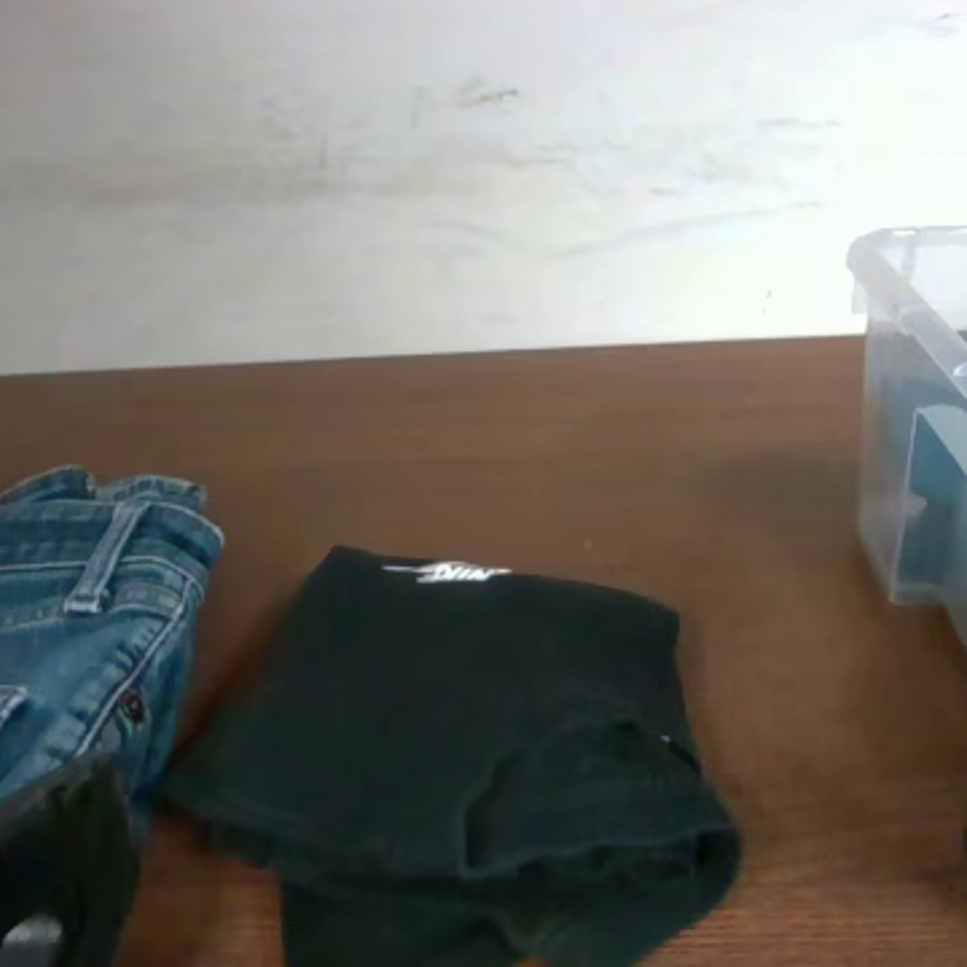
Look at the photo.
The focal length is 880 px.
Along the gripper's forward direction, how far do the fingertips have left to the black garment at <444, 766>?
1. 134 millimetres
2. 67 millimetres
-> 1
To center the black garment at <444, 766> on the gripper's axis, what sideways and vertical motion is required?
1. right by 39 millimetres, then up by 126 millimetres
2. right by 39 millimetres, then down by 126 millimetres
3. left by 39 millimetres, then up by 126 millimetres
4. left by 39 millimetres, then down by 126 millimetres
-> 4
